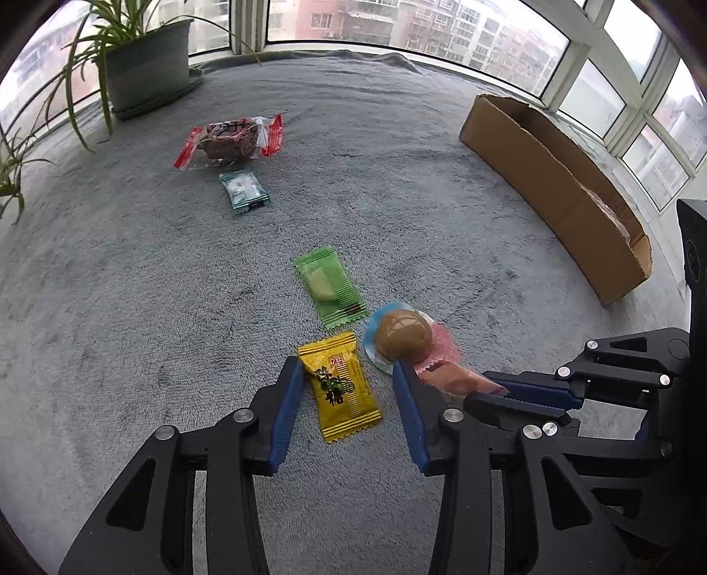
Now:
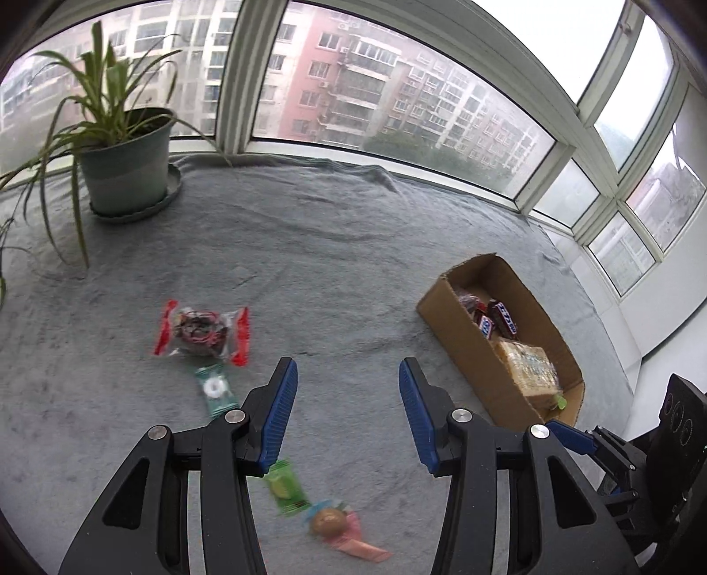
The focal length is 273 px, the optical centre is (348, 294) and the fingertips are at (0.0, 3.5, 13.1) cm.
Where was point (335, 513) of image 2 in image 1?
[415, 318]
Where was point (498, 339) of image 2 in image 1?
[554, 158]
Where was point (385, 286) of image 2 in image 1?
[423, 121]
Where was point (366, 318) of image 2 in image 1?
[409, 137]
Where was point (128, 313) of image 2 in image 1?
[150, 159]
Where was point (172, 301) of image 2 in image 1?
[197, 128]
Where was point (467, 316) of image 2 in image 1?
[518, 127]
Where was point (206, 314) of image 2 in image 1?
[235, 120]
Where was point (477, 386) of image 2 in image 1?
[540, 210]
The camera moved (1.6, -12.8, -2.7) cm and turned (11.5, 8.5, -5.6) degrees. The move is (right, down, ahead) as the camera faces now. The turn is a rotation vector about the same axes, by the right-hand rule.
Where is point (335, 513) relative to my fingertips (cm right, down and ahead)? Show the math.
Same point in image 1: (415, 318)
Lens distortion: too large to triangulate
Depth by eye ≈ 16.3 cm
Right of the camera ≈ -1.0 cm
Down from the camera ≈ 17.3 cm
From the fingertips = (right, down, depth) - fingertips = (-1.0, 17.3, 16.3) - (0.0, 3.5, 13.1) = (-1.0, 13.8, 3.2) cm
Would closing now pinch that exact spot? no
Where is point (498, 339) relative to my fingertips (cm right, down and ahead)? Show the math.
Same point in image 1: (554, 158)
Lens distortion: too large to triangulate
Depth by eye ≈ 30.7 cm
Right of the camera ≈ 19.1 cm
Down from the camera ≈ 5.8 cm
From the fingertips = (right, down, depth) - fingertips = (19.1, 5.8, 30.7) - (0.0, 3.5, 13.1) = (19.1, 2.3, 17.6) cm
Would closing now pinch that exact spot? no
